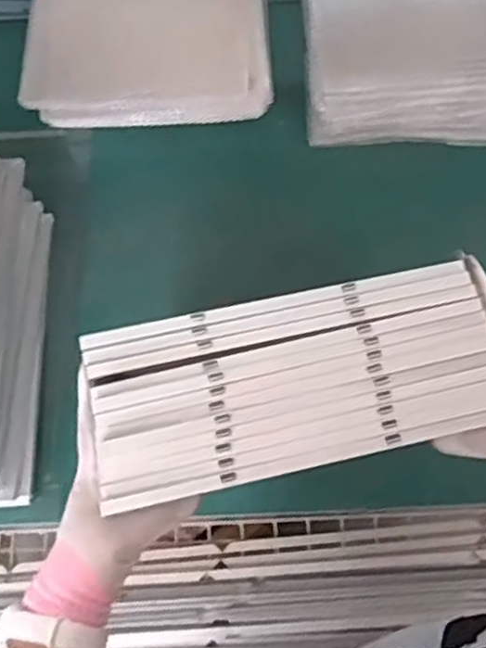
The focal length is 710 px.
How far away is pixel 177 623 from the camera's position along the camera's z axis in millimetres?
921

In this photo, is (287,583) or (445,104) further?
(287,583)

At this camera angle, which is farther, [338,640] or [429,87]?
[338,640]

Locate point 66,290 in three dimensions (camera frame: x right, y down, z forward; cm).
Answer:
(-22.1, -4.4, 91.0)

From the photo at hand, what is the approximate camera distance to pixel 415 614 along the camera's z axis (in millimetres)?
921

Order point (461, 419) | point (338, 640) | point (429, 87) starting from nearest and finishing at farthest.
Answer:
1. point (461, 419)
2. point (429, 87)
3. point (338, 640)

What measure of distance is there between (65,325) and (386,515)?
47.7cm

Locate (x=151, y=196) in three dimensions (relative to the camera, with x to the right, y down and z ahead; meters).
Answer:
(-0.121, -0.170, 0.942)

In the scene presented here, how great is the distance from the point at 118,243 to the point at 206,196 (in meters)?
0.133

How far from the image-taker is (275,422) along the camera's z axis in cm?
48.9

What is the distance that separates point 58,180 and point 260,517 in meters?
0.516

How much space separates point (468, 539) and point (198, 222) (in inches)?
21.12

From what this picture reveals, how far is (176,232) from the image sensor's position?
0.959m

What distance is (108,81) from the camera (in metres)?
0.859

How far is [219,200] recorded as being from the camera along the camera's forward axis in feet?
3.157

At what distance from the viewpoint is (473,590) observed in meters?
0.909

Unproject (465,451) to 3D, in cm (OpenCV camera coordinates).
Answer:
(15.1, 8.5, 48.8)

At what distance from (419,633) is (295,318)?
0.208m

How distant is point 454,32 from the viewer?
0.842 m

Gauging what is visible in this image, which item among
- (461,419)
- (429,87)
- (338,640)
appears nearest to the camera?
(461,419)

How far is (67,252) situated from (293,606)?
0.526m

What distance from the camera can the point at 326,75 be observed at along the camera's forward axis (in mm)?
834

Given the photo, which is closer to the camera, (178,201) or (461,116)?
(461,116)
